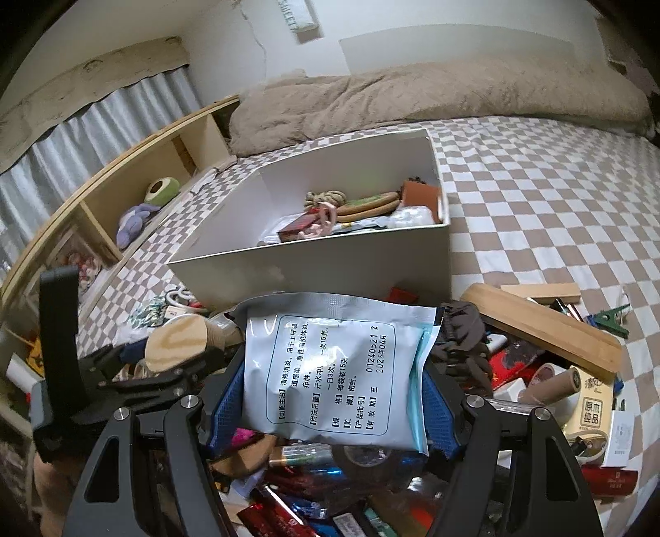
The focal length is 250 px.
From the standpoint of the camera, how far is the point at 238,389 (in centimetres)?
8.7

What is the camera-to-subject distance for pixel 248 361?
0.094 metres

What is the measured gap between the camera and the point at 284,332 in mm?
99

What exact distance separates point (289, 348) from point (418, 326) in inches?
2.08

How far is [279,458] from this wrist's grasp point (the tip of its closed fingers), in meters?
0.097

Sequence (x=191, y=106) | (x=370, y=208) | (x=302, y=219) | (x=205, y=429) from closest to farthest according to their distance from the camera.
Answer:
(x=205, y=429) < (x=370, y=208) < (x=302, y=219) < (x=191, y=106)

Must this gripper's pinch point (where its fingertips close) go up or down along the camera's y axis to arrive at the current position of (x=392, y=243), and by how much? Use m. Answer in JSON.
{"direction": "up", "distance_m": 0.062}

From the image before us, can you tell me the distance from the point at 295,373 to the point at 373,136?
0.355 m

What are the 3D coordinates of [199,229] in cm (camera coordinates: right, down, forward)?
(-18.4, -7.4, 31.4)

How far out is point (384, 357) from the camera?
0.305 ft

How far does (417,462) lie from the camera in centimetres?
11.6

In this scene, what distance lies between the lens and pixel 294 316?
4.03 inches

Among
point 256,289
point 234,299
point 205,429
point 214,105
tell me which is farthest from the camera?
point 214,105

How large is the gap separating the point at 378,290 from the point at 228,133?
1227mm

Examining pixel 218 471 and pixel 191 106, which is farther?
pixel 191 106

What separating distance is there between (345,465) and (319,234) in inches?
9.82

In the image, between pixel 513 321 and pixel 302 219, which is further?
pixel 302 219

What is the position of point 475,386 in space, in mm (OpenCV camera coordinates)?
(83, 60, 122)

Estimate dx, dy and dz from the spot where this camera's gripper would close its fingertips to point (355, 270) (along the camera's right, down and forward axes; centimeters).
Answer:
(1.6, -4.6, 5.5)

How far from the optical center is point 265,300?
10.6cm

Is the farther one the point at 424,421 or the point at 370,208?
the point at 370,208

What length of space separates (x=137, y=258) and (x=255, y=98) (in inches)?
31.85

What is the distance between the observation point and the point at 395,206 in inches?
12.98

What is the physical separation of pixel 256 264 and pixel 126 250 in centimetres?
75.2

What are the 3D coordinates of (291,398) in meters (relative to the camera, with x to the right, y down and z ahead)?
(-0.016, 0.043, 0.088)

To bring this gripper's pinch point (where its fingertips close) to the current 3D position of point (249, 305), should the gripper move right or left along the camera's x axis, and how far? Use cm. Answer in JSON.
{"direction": "left", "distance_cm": 3.7}

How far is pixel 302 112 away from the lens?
0.820 metres
